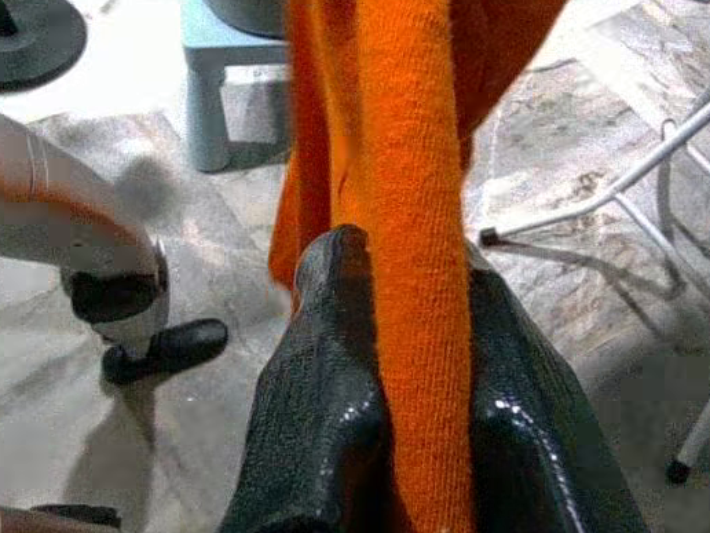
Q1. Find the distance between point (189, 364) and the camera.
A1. 86.0cm

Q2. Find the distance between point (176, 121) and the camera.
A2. 107.2cm

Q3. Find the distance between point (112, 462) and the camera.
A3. 79.5cm

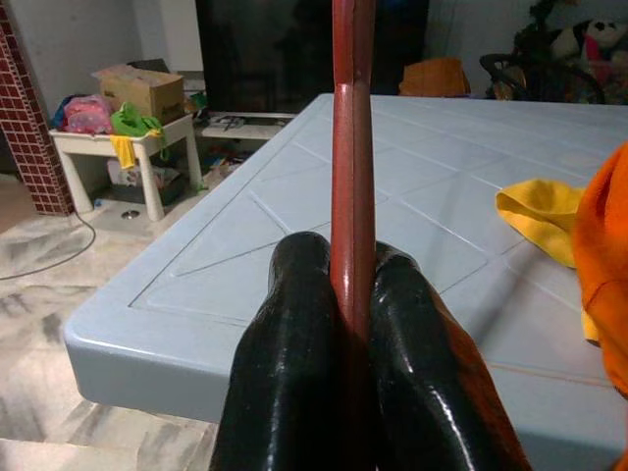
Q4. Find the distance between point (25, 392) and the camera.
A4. 103.4cm

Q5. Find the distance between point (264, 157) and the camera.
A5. 46.6cm

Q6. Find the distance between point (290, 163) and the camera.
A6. 44.8cm

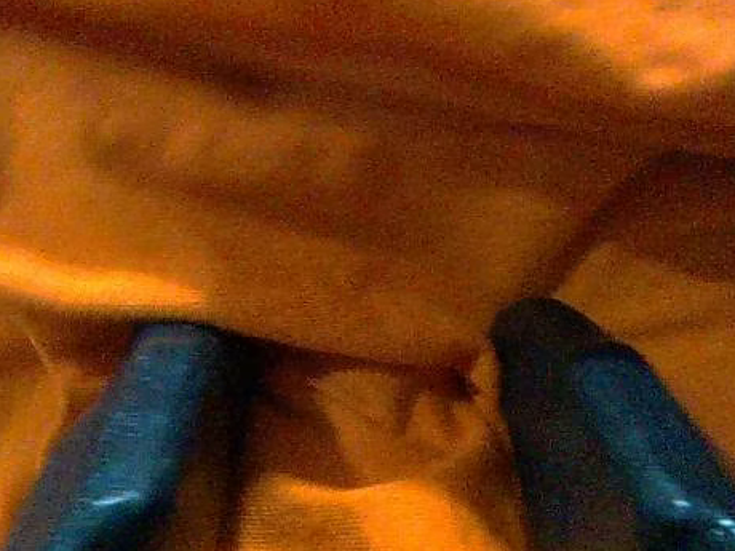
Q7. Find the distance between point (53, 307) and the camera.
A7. 7.7cm

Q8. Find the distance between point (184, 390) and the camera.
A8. 6.4cm

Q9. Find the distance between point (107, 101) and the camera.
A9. 7.5cm

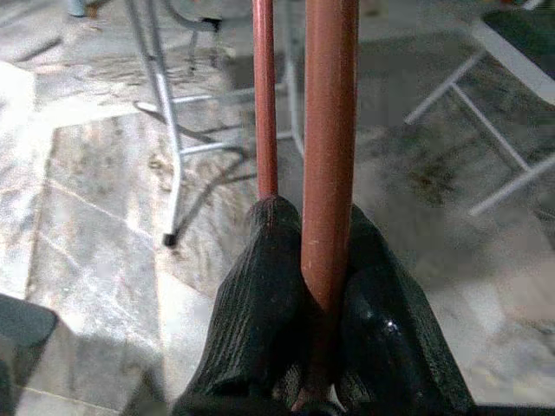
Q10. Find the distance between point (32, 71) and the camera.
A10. 128.2cm

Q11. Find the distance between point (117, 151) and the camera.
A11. 107.7cm

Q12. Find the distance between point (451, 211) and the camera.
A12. 101.8cm

